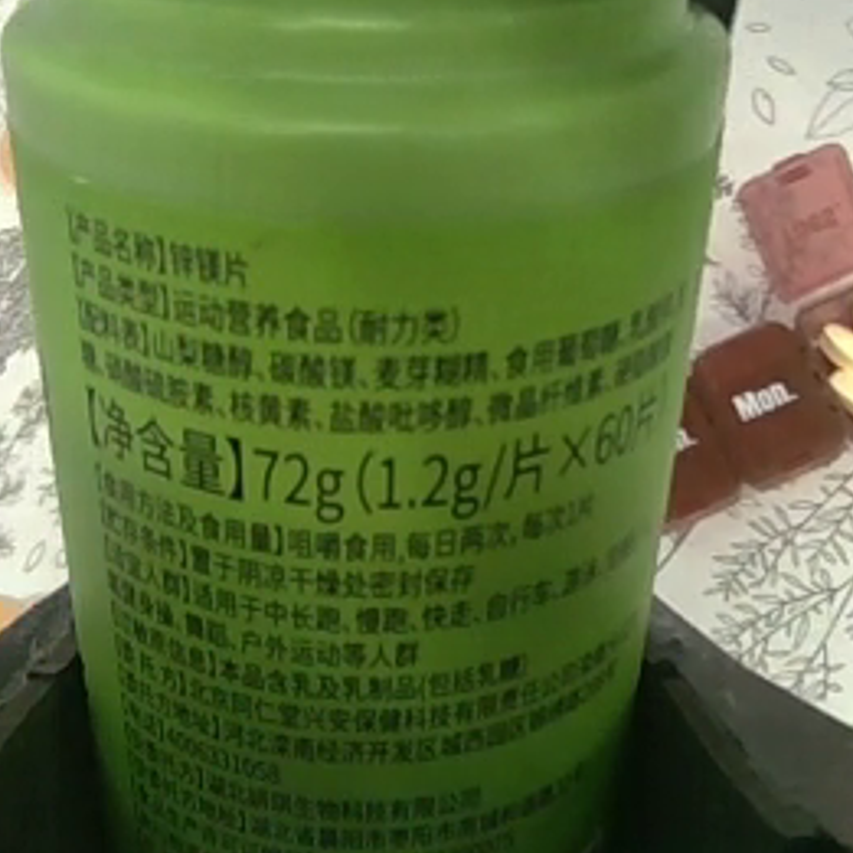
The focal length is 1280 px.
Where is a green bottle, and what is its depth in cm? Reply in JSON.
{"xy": [364, 116], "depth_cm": 6.8}
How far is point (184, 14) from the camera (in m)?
0.070
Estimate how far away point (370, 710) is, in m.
0.089
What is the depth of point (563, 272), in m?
0.075
